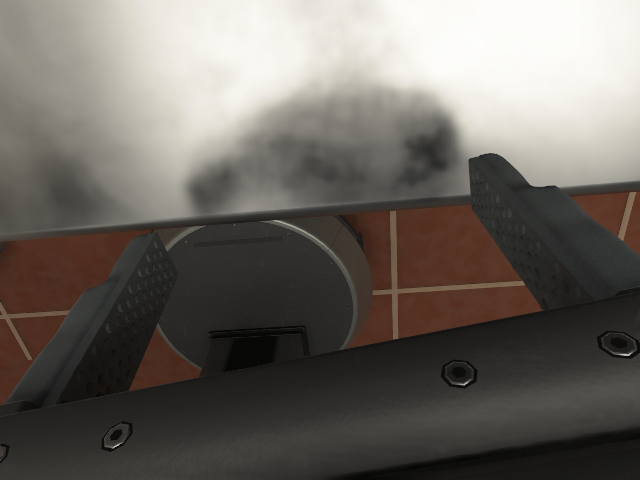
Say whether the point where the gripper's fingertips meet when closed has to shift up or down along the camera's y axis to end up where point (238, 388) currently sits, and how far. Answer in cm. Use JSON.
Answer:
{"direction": "down", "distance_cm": 3.0}

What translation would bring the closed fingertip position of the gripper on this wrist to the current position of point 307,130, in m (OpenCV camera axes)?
(-0.002, -0.036, 0.013)

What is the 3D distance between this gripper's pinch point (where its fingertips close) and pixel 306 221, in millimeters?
730

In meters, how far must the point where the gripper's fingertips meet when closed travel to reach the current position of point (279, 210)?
0.034

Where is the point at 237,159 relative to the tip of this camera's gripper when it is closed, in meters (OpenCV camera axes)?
(-0.031, -0.025, 0.020)

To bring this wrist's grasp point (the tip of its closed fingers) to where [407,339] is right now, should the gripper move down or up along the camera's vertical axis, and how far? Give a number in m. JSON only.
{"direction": "down", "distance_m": 0.022}

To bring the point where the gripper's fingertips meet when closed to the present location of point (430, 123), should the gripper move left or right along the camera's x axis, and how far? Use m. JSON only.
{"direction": "right", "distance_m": 0.045}

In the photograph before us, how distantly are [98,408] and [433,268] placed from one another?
46.64 inches

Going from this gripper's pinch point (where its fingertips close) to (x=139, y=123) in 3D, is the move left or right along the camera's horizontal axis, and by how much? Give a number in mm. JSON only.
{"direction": "left", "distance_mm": 68}

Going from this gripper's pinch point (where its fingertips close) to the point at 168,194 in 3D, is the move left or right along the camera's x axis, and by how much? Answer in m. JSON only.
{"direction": "left", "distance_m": 0.062}

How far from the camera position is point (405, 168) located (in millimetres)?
172

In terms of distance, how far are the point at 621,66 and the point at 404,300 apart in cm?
113.5

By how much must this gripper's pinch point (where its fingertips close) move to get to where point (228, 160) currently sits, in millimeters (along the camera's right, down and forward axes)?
(-35, -25, 20)

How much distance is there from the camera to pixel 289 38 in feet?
0.494

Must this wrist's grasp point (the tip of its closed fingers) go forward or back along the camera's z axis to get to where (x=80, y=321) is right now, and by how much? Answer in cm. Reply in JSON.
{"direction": "back", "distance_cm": 3.8}

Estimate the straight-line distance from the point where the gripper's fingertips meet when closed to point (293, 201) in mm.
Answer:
30

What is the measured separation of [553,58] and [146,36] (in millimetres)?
145

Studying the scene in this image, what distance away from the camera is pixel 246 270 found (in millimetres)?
916

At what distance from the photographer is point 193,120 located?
0.542 feet

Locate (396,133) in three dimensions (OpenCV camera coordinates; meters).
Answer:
(0.030, -0.041, 0.165)
